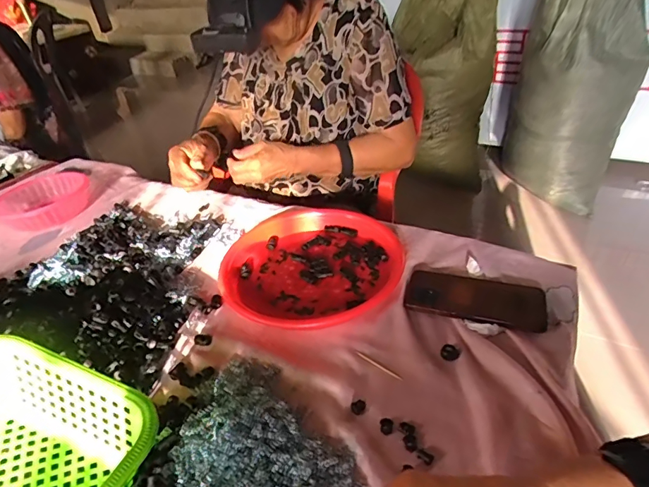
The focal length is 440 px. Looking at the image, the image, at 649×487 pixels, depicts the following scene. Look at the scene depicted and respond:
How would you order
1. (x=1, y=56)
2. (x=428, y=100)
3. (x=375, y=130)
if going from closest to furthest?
(x=375, y=130)
(x=1, y=56)
(x=428, y=100)

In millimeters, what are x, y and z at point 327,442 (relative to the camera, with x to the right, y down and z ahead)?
(3, 188, 413)

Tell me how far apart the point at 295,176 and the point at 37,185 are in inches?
20.98

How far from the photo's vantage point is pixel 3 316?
0.556 metres

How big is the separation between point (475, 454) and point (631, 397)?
2.860ft

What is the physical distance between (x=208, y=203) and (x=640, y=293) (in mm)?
1590

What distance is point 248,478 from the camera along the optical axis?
14.71 inches

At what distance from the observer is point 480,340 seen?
489 mm

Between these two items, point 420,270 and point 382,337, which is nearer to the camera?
point 382,337

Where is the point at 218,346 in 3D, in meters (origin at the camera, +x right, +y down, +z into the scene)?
(-0.130, 0.125, 0.532)

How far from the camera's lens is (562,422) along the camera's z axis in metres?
0.401

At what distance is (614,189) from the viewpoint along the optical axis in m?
1.691

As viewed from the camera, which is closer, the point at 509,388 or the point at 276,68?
the point at 509,388

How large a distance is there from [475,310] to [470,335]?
3.7 cm

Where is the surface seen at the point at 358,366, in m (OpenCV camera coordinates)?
(0.038, 0.136, 0.483)

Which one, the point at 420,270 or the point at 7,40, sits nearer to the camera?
the point at 420,270

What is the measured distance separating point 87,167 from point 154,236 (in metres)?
0.471

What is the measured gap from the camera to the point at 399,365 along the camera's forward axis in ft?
1.591

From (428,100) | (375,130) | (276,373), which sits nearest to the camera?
(276,373)

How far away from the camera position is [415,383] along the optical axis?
46.3cm

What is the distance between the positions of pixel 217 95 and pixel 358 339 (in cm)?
69.8

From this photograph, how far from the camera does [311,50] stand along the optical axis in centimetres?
81.6

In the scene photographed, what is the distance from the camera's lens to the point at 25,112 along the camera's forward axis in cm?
133.2
